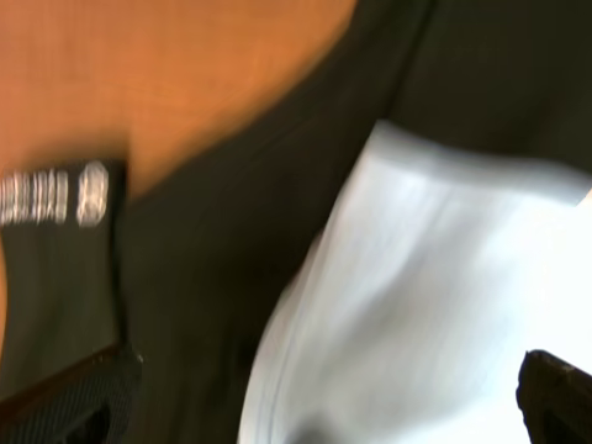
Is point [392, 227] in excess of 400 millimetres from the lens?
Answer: No.
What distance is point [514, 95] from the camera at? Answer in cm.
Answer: Around 18.8 centimetres.
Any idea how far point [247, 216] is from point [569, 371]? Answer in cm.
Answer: Around 18.1 centimetres.
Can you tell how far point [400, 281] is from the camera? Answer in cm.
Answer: Around 19.6 centimetres.
